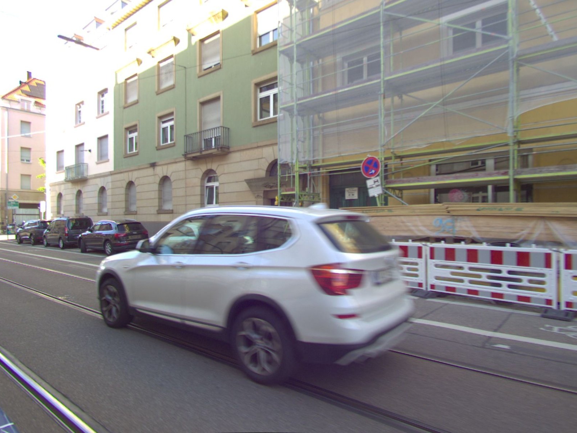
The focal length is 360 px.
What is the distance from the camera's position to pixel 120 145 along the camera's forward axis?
2327 centimetres

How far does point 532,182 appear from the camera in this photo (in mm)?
9347

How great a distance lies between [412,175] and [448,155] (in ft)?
3.90

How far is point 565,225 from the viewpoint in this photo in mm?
6835

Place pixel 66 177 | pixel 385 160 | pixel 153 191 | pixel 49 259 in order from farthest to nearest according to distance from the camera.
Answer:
pixel 66 177
pixel 153 191
pixel 49 259
pixel 385 160

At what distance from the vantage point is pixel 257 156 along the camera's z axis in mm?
15811

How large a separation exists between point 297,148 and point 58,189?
25353 millimetres

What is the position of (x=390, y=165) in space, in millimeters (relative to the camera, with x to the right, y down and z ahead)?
(2843, -1392, 10377)

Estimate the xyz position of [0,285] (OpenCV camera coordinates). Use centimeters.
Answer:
(-719, 168, 849)

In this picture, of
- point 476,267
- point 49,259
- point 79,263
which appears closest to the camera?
point 476,267

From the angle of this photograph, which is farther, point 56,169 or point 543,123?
point 56,169

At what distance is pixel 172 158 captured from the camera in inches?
776

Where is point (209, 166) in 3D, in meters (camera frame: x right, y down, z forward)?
(-3.95, -2.42, 17.76)

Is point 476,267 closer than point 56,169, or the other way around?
point 476,267

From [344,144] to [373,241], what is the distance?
10894 mm

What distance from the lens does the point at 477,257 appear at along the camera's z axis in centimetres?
698

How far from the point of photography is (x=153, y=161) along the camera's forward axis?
20.9 meters

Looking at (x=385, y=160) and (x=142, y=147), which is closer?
(x=385, y=160)

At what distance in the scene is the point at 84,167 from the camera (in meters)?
26.2

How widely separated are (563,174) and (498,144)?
185cm

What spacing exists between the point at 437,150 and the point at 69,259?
15.7 m

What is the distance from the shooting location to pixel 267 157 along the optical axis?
1548 centimetres

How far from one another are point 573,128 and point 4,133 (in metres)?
52.0
